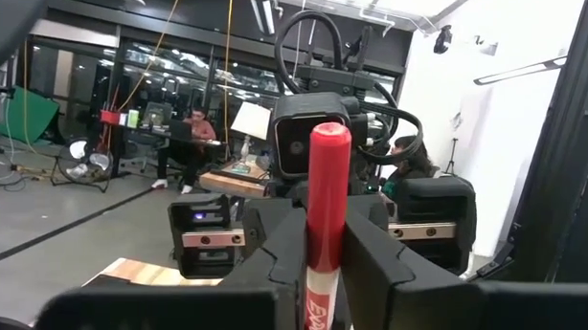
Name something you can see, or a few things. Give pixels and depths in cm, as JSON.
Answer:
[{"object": "red-capped white marker", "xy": [329, 177], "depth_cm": 8.1}]

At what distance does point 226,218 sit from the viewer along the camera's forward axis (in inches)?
8.15

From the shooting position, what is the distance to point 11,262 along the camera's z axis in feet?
6.689

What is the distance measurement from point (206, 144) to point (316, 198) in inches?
148.24

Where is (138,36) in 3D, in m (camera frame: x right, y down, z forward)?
(-2.221, -1.832, 4.438)

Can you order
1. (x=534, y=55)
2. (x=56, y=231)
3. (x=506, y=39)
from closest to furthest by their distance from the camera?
(x=56, y=231)
(x=534, y=55)
(x=506, y=39)

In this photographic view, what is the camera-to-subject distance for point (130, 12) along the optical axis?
442.6 cm

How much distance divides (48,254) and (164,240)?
834mm

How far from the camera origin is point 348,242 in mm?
88

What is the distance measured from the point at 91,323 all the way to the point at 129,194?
13.858 ft

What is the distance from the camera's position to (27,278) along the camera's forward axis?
1909 millimetres

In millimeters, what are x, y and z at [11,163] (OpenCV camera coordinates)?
(-3406, -23, 3717)

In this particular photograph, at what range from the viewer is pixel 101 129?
392.2 centimetres

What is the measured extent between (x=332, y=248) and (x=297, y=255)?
2.3 cm

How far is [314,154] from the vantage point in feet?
0.267

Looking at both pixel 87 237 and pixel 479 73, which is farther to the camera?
pixel 479 73

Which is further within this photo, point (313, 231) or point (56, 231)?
point (56, 231)

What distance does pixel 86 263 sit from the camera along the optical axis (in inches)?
86.66
